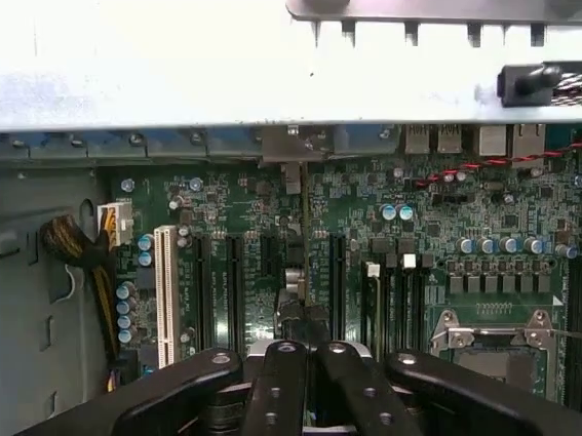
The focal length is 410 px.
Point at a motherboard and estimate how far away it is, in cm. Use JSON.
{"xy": [450, 267], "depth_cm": 23.9}
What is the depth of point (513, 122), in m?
0.091
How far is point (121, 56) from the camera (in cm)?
9.0
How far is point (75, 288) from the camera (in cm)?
20.6
